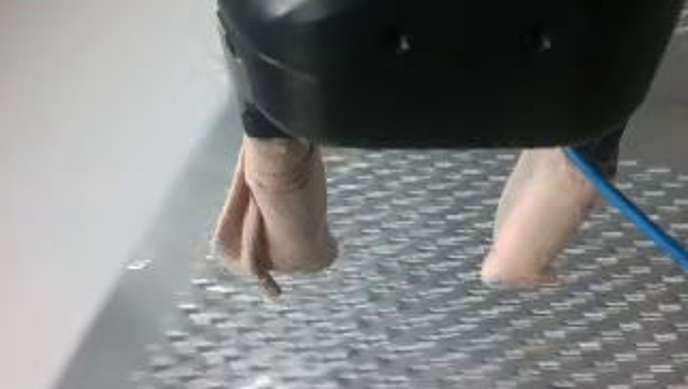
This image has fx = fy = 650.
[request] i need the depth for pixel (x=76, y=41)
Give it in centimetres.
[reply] roughly 59.9 centimetres
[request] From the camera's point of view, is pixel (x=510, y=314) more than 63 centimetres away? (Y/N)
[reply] N
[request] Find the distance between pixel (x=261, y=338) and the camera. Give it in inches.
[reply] roughly 16.4 inches
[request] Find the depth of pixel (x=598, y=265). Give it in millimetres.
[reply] roughly 412 millimetres
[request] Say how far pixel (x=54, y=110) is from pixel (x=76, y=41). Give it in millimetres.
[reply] roughly 80 millimetres
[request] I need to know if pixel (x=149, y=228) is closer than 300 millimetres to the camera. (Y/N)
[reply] N
